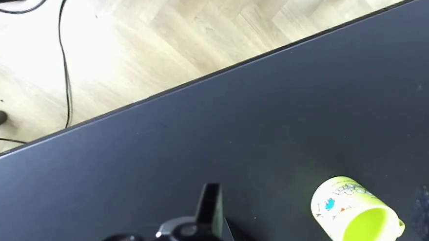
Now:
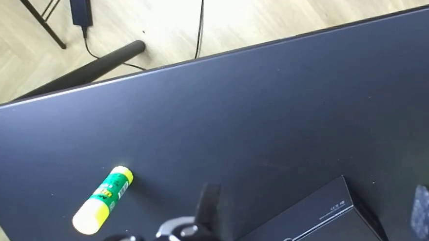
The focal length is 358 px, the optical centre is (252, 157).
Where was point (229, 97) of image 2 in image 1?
[92, 168]
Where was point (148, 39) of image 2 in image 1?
[10, 107]
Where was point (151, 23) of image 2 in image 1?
[9, 90]
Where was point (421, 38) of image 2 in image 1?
[261, 84]
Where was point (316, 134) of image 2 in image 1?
[190, 185]
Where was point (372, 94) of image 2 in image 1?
[232, 139]
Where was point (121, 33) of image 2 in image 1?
out of view
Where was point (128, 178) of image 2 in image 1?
out of view
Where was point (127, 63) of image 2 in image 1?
out of view
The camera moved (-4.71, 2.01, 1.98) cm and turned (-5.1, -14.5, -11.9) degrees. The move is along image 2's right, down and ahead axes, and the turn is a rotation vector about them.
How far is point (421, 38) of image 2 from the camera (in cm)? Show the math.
Same point in image 1: (261, 84)
Lens distortion: small
Without the rotation = (261, 84) rotated by (5.1, 14.5, 11.9) degrees = (375, 60)
Disparity in x = 375 - 421 = -46 px
Pixels from centre = 375 - 252 = 123 px
Depth = (focal length * move right - pixels from centre * move ahead) / disparity = (358 * (-4.71) - 123 * 1.98) / (-46) = (-1686.18 - 243.54) / (-46) = -1929.72 / (-46) = 42.0 cm
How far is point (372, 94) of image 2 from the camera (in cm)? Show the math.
Same point in image 1: (232, 139)
Lens distortion: small
Without the rotation = (232, 139) rotated by (5.1, 14.5, 11.9) degrees = (331, 112)
Disparity in x = 331 - 372 = -41 px
Pixels from centre = 331 - 252 = 79 px
Depth = (focal length * move right - pixels from centre * move ahead) / disparity = (358 * (-4.71) - 79 * 1.98) / (-41) = (-1686.18 - 156.42) / (-41) = -1842.6 / (-41) = 44.9 cm
